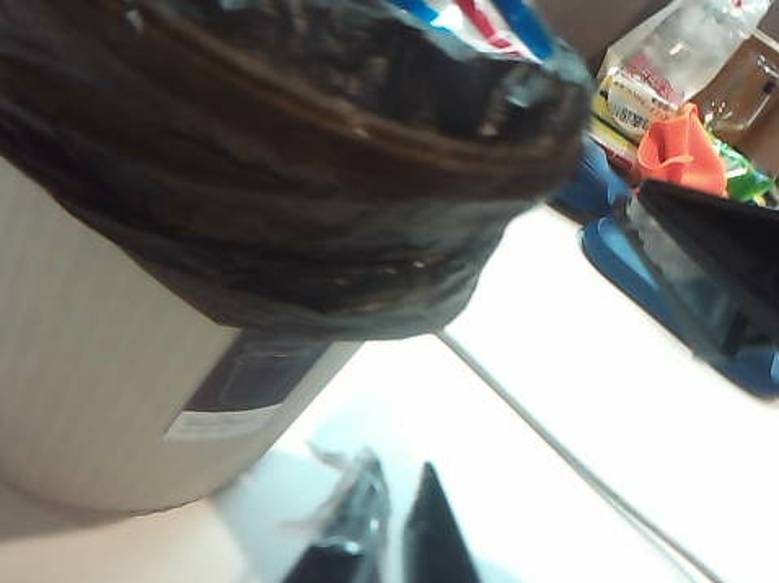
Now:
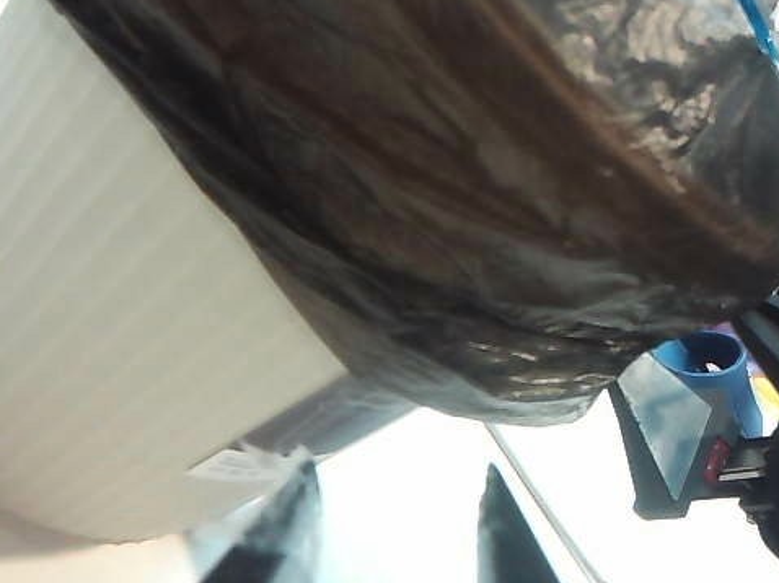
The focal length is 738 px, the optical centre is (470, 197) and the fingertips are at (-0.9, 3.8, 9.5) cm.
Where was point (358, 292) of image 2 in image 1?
[191, 261]
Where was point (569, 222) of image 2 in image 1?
[298, 174]
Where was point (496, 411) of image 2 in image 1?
[346, 329]
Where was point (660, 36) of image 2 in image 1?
[317, 35]
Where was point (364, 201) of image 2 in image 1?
[168, 195]
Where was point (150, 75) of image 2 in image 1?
[19, 146]
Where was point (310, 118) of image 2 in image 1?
[115, 148]
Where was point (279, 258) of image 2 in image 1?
[136, 251]
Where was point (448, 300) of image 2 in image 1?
[253, 251]
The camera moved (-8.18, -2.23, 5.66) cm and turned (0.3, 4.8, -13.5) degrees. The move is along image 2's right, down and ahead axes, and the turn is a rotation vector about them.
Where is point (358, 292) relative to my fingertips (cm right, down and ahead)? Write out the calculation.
In image 1: (191, 261)
Lens distortion: small
Corrected for the turn = (191, 261) rotated by (-0.3, -4.8, 13.5) degrees = (110, 190)
Disparity in x = 110 - 358 = -248 px
Pixels from centre = 110 - 470 = -360 px
Depth = (focal length * move right - pixels from centre * move ahead) / disparity = (738 * (-8.18) - (-360) * 5.66) / (-248) = (-6036.84 - (-2037.6)) / (-248) = -3999.24 / (-248) = 16.1 cm
Right of the camera = (x - centre x) * depth / focal length = (358 - 470) * 16.1 / 738 = -2.4 cm
Down from the camera = (y - centre y) * depth / focal length = (292 - 197) * 16.1 / 738 = 2.1 cm
Offset = (right, down, depth) - fingertips = (-2.4, 2.1, 16.1) - (-0.9, 3.8, 9.5) = (-1.5, -1.7, 6.6) cm
If I closed now, would that point be between the fingertips? no
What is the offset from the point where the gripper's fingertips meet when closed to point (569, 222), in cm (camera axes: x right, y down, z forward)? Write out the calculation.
In image 1: (298, 174)
Lens distortion: small
Corrected for the turn = (298, 174) rotated by (-0.3, -4.8, 13.5) degrees = (242, 130)
Disparity in x = 242 - 569 = -327 px
Pixels from centre = 242 - 470 = -228 px
Depth = (focal length * move right - pixels from centre * move ahead) / disparity = (738 * (-8.18) - (-228) * 5.66) / (-327) = (-6036.84 - (-1290.48)) / (-327) = -4746.36 / (-327) = 14.5 cm
Right of the camera = (x - centre x) * depth / focal length = (569 - 470) * 14.5 / 738 = 1.9 cm
Down from the camera = (y - centre y) * depth / focal length = (222 - 197) * 14.5 / 738 = 0.5 cm
Offset = (right, down, depth) - fingertips = (1.9, 0.5, 14.5) - (-0.9, 3.8, 9.5) = (2.8, -3.3, 5.0) cm
If I closed now, would that point be between the fingertips? no
